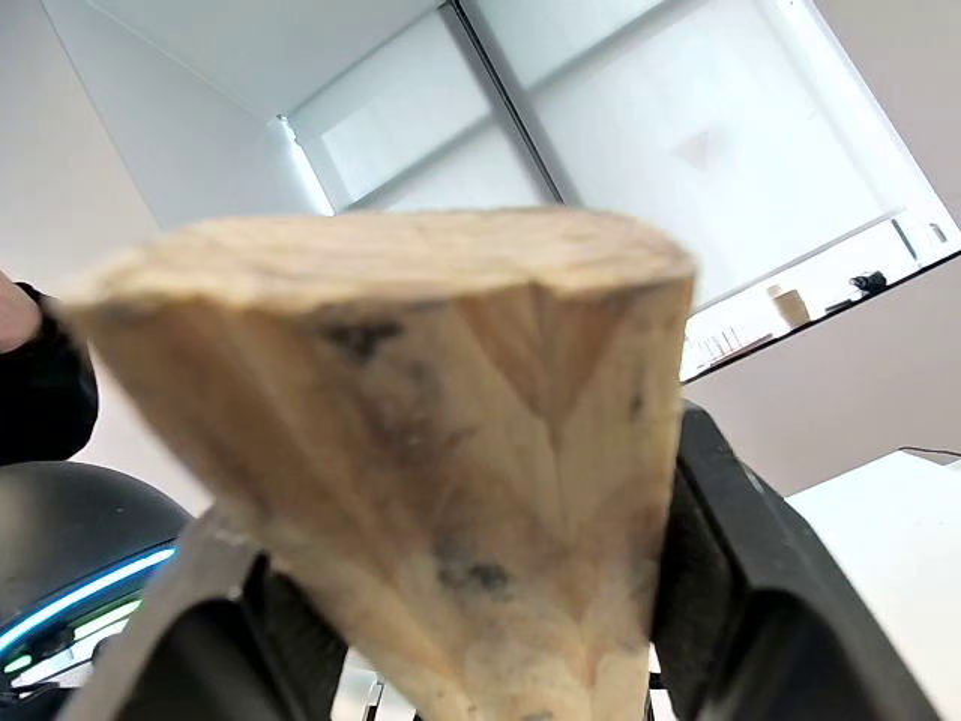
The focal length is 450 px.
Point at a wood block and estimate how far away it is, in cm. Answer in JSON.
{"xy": [404, 391], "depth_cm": 4.7}
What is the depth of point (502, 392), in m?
0.047
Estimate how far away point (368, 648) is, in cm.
6.3
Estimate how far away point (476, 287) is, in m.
0.043
